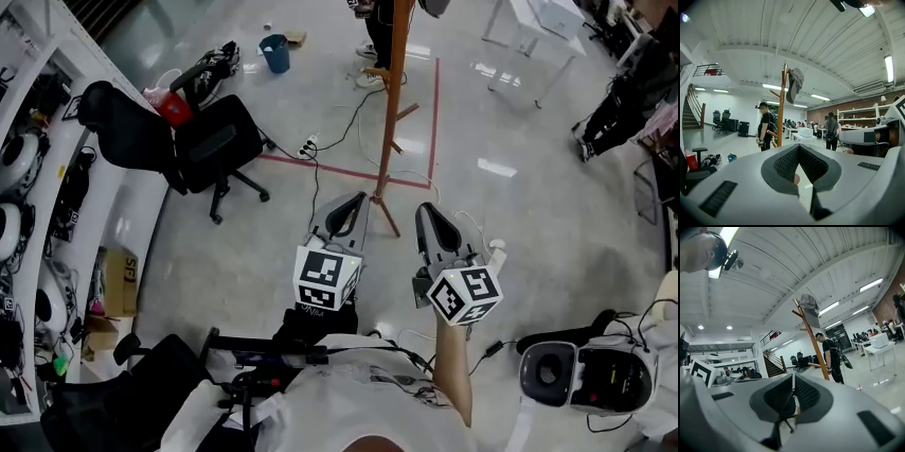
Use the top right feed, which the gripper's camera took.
range offset the surface at 815,114 behind the surface at 782,61: 3.34 m.
farther one between the stand at 781,112 and the surface at 737,102: The surface at 737,102.
the surface at 830,80 depth (from camera): 2.19 m.
camera-nearest of the surface at 799,114 and the surface at 857,99: The surface at 857,99.
the surface at 749,74 distance from viewpoint: 2.23 m.
